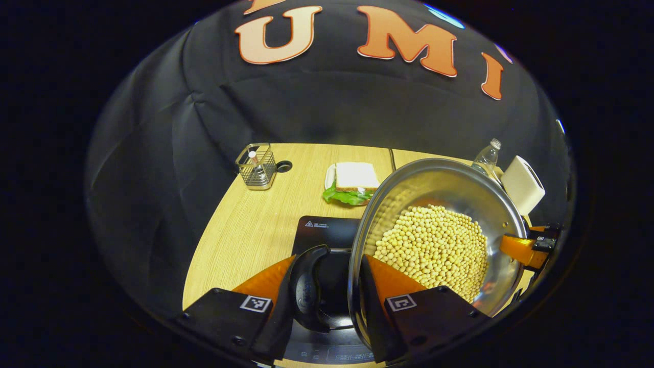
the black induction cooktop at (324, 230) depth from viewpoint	275 mm
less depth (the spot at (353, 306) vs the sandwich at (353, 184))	the spot at (353, 306)
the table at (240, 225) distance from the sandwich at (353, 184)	283 mm
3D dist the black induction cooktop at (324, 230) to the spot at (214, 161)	536 mm
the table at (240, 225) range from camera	320 mm
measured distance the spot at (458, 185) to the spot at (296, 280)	262 mm
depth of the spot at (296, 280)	101 mm
